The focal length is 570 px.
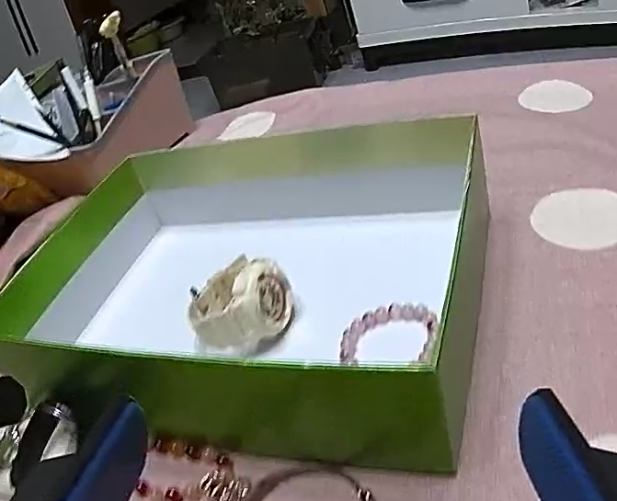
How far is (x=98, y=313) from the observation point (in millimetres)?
402

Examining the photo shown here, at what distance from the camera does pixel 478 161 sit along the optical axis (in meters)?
0.32

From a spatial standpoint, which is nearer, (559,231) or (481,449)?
(481,449)

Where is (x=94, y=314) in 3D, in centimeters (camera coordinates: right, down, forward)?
(-16.0, 4.8, 39.9)

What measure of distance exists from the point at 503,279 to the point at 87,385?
0.24m

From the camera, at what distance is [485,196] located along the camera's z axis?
0.33 metres

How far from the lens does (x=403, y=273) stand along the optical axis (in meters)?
0.35

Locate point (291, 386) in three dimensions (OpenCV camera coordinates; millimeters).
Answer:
(-7, 53, 215)

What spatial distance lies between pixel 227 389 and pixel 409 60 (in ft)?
6.11

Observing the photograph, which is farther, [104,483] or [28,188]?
[28,188]

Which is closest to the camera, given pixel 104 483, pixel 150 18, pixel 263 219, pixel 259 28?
pixel 104 483

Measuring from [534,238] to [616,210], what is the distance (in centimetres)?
6.5

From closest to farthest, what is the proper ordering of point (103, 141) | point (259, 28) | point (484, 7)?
1. point (103, 141)
2. point (484, 7)
3. point (259, 28)

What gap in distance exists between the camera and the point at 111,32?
1.693 feet

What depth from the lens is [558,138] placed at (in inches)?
16.83

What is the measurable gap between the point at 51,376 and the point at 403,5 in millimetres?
1768

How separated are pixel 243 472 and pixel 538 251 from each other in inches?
8.47

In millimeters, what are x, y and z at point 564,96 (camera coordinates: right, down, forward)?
(242, -147, 486)

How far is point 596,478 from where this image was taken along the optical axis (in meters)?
0.08

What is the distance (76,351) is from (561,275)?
0.27 m

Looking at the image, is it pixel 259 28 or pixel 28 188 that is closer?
pixel 28 188

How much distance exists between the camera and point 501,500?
211 millimetres

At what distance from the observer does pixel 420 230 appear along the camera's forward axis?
0.38m
